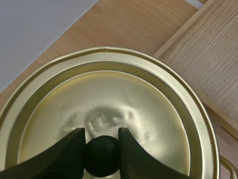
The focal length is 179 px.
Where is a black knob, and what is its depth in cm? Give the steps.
Pixel: (101, 158)
Endpoints: (101, 135), (101, 176)
Span in pixels = 176 - 135 = 41 px
Real span ≈ 2.6 cm
Distance from the camera = focal length × real span / span in pixels = 179 × 2.6 / 41 = 11.4 cm
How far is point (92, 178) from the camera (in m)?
0.130
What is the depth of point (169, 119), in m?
0.144
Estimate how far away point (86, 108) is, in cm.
14.8
